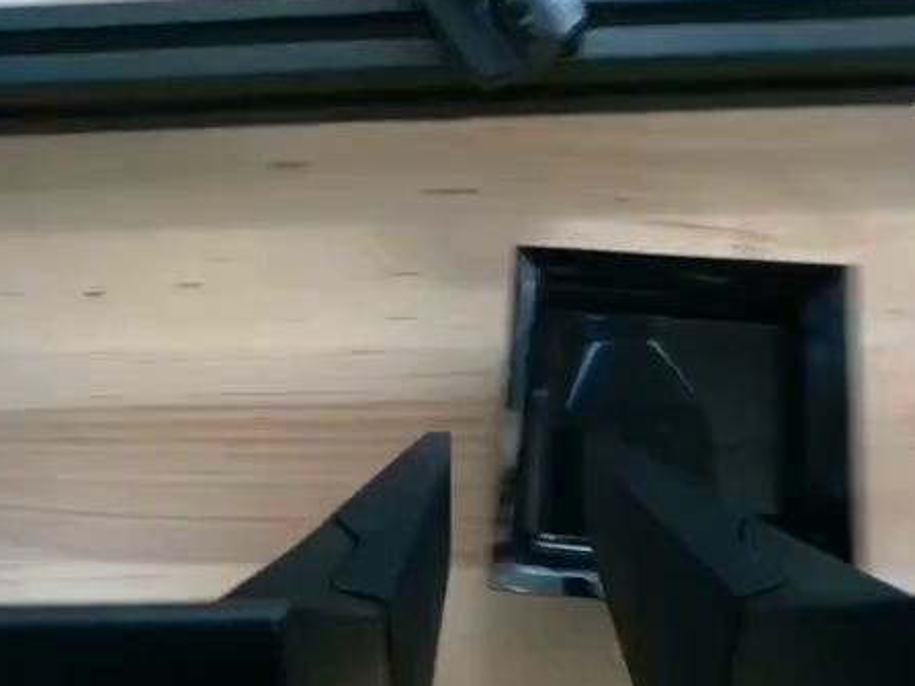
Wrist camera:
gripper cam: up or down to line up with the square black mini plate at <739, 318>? Up, in the camera frame.
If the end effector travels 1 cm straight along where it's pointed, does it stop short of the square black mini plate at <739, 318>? Yes.
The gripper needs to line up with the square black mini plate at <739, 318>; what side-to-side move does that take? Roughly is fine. 4 cm to the right or so.
